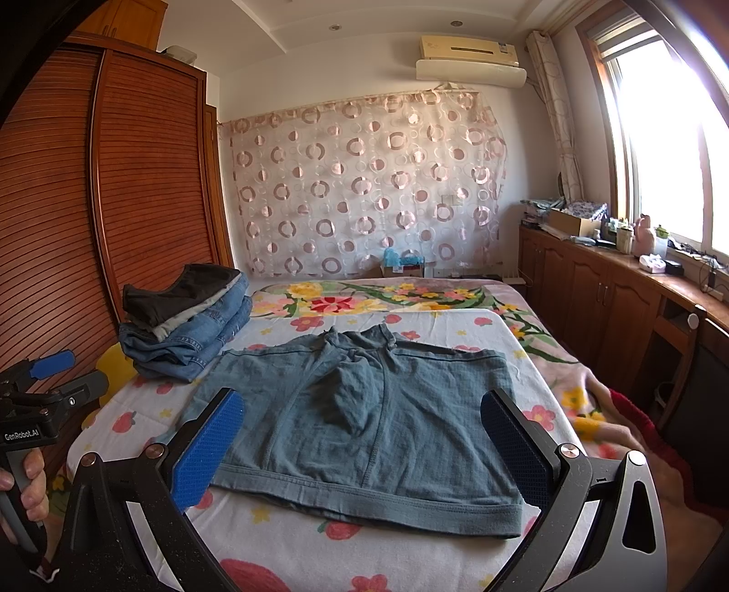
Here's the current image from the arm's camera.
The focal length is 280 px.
<question>Please give distance of the point at <539, 248> from the point at <558, 179>. (Unit: m) Answer in JSON.</question>
<answer>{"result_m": 0.50}</answer>
<question>How far away does the point at <226, 297> sit from the point where this was shot? (Unit: m) Answer in JSON.</question>
<answer>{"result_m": 0.35}</answer>
<question>Out of the point at <274, 215> and the point at <539, 248>, which one is the farther away? Answer in JSON.</question>
<answer>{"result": "point at <274, 215>"}</answer>
